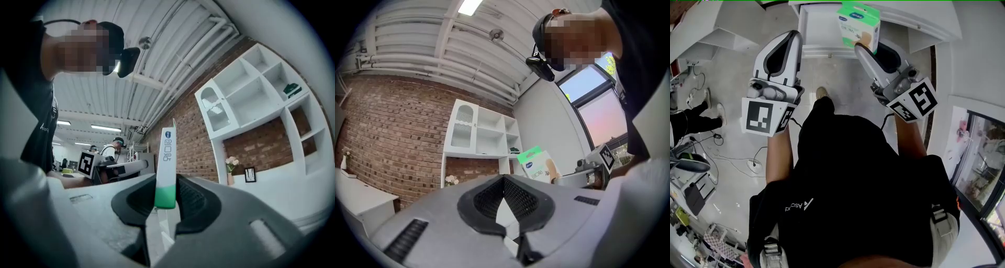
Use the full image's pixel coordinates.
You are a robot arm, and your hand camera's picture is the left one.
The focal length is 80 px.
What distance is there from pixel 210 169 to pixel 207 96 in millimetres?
975

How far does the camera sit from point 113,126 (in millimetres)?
3329

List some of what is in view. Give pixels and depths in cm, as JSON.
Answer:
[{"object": "box", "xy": [166, 168], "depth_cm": 10.0}]

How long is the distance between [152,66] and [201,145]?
1860mm

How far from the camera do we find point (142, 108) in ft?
8.385

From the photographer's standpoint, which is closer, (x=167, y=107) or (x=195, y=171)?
(x=195, y=171)

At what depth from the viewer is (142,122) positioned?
126.27 inches

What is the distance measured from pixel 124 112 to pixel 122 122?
49.3cm

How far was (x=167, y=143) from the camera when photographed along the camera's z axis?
11.6cm

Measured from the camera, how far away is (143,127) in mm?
3100

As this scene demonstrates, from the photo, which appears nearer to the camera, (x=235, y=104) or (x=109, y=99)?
(x=235, y=104)

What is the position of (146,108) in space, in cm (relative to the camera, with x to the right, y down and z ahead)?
(-76.0, -91.9, 258.5)

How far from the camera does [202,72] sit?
49.56 inches

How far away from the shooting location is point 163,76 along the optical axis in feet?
5.404

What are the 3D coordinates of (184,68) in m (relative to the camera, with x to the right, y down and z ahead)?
(0.306, -1.237, 1.204)

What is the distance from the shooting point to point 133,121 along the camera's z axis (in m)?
3.031

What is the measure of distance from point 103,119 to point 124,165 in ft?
10.914

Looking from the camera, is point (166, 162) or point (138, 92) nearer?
point (166, 162)
